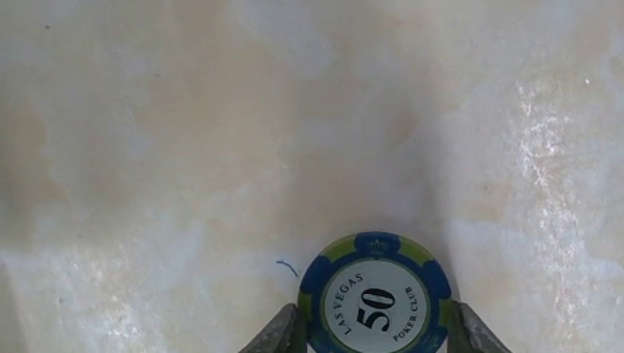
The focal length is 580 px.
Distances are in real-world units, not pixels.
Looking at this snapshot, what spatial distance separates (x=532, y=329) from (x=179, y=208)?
95mm

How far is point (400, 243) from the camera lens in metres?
0.141

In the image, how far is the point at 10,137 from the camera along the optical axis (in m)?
0.153

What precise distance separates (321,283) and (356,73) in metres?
0.052

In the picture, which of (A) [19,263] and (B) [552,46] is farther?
(A) [19,263]

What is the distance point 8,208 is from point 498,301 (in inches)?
4.96

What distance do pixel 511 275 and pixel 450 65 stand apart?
0.178 ft

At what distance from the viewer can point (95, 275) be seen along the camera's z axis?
157mm

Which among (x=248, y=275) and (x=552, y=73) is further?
(x=248, y=275)

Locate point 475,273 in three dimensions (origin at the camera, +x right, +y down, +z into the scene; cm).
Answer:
(4.2, 2.4, 14.2)

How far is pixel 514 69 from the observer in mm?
131

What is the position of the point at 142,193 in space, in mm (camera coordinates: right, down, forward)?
(-41, 5, 151)

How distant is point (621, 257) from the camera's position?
13.5 cm

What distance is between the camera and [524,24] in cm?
12.9

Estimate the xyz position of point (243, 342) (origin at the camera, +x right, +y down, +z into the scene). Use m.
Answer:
(-0.018, 0.044, 0.155)

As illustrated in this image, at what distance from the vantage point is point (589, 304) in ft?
0.455

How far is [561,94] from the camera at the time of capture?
13.1 cm

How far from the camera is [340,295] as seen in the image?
0.143m

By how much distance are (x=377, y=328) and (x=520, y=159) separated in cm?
5.4

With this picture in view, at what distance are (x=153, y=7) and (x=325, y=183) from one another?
0.055 meters

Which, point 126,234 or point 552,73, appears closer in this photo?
point 552,73
